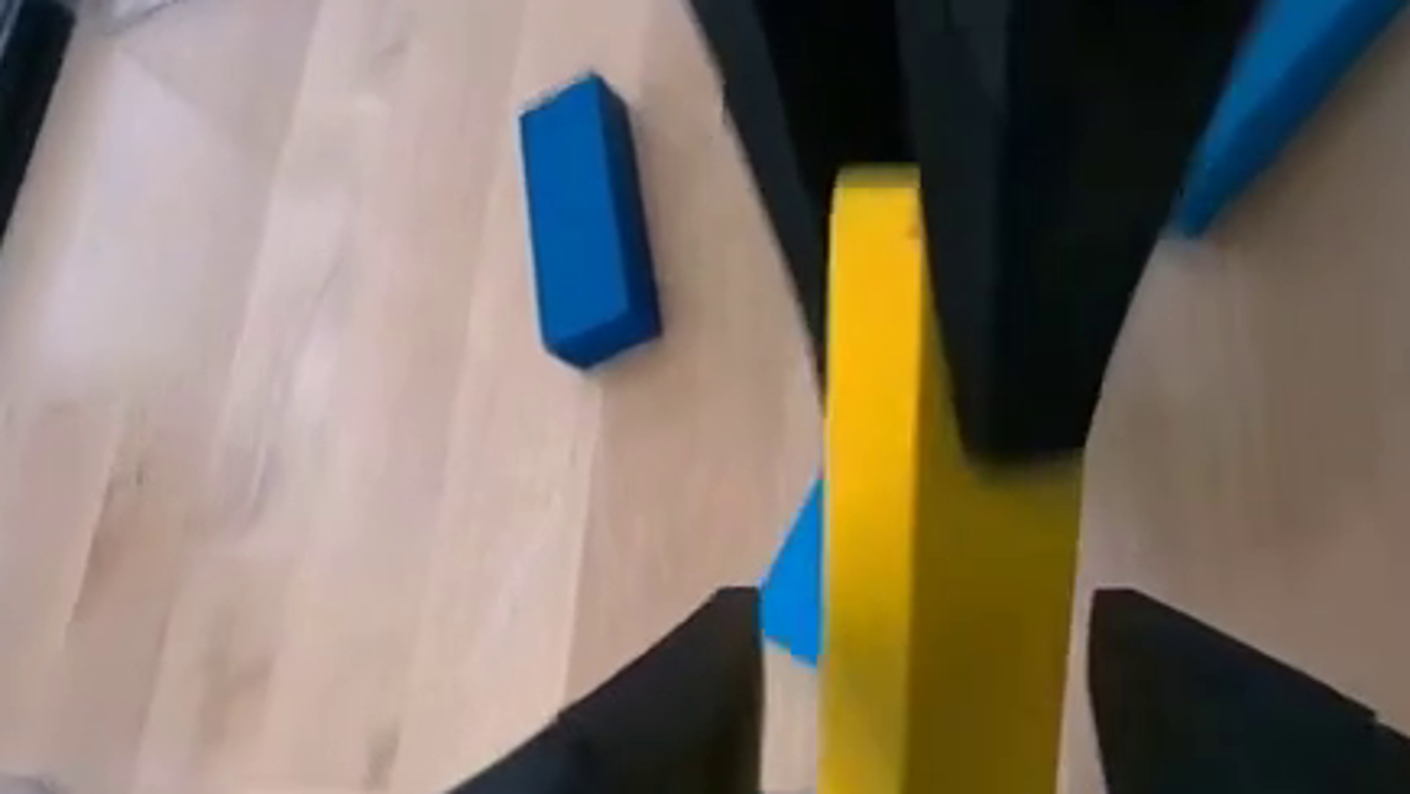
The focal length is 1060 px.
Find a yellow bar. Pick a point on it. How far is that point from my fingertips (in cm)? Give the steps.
Where the fingertips would meet: pixel (922, 655), depth ≈ 11.0 cm
Yellow bar: pixel (951, 536), depth ≈ 10.6 cm
Forward = object depth − fingertip depth = 10.6 − 11.0 = -0.4 cm
Right of the fingertips ≈ 0.3 cm
Down from the fingertips ≈ -1.3 cm
Total distance = √(forward² + right² + down²) = √((-0.4)² + 0.3² + (-1.3)²) = 1.4 cm
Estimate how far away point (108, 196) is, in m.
0.379
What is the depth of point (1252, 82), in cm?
18.5
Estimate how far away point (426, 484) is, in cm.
26.3
